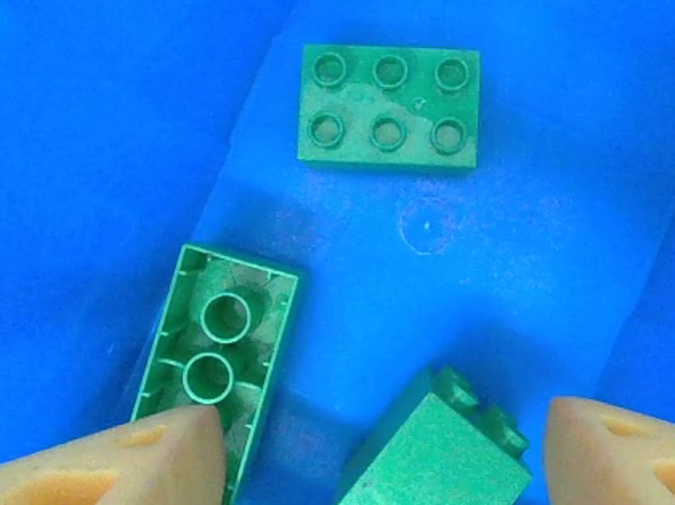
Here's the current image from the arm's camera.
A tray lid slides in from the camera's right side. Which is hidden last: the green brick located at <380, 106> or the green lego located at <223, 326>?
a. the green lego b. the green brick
a.
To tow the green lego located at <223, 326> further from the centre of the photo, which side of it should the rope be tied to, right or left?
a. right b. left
b.
